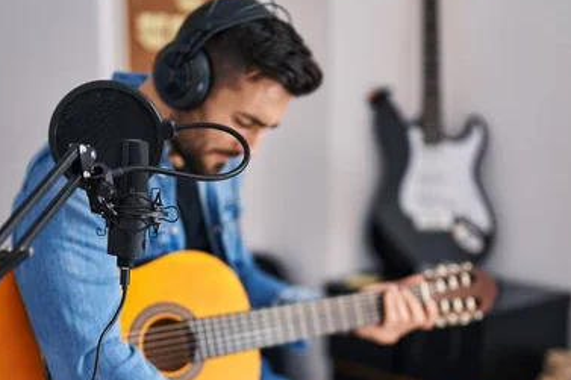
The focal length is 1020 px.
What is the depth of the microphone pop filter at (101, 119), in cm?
111.1
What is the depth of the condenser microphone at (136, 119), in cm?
110.5
